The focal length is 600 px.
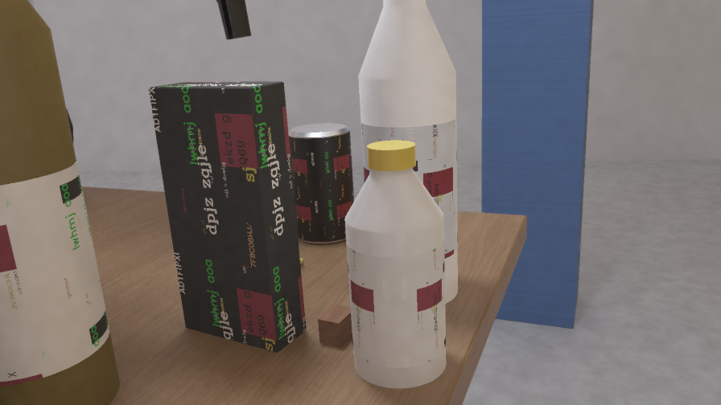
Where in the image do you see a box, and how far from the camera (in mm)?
[232,209], 417 mm

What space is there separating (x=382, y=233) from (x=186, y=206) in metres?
0.164

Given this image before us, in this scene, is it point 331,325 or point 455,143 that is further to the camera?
point 455,143

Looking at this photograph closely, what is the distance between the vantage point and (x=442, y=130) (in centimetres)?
45.4

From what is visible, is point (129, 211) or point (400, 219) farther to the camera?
point (129, 211)

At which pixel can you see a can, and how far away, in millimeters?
(321, 181), 617 millimeters

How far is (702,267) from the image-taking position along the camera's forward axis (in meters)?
2.253

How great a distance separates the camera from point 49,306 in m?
0.341

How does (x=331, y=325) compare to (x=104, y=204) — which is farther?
(x=104, y=204)

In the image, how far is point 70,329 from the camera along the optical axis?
0.353 meters

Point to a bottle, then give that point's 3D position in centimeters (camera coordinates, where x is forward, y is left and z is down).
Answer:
[396,272], at (36.2, -2.2, 4.2)

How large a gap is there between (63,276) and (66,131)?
0.277ft

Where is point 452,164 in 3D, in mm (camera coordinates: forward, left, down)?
(471, -72, -30)

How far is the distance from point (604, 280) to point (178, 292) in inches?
77.79

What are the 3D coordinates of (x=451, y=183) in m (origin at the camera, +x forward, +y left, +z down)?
(0.473, -0.071, -0.015)

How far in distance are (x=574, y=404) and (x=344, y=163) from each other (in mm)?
1186

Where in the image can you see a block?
[335, 325]

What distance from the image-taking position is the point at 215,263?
0.441 meters

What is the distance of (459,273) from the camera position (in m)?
0.552

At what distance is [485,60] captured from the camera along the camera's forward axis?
5.697 ft

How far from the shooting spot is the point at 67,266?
0.348m
